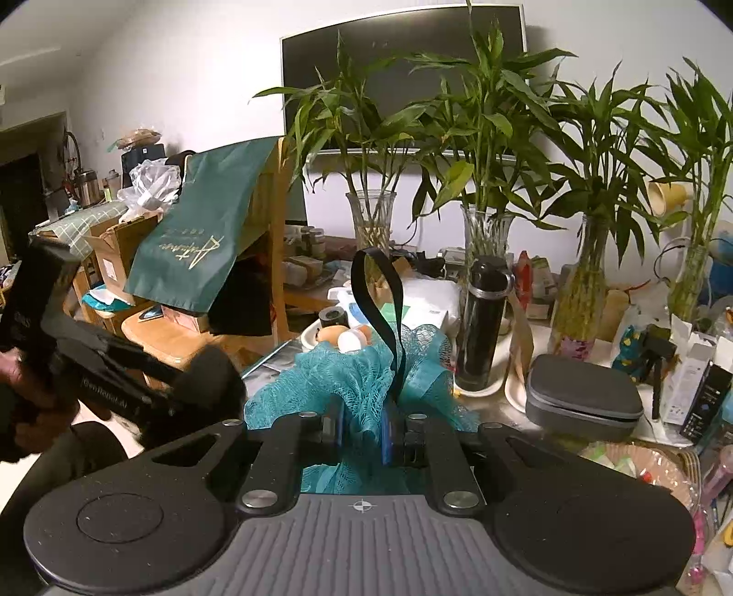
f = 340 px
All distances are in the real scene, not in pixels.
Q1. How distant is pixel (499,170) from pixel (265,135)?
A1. 46.5 inches.

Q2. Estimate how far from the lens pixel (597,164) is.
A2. 18.6 inches.

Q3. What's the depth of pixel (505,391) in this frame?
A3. 22.3 inches.

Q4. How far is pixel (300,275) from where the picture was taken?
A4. 46.4 inches.

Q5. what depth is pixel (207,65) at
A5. 51.0 inches.

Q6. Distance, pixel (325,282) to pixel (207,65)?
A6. 54.2 inches.

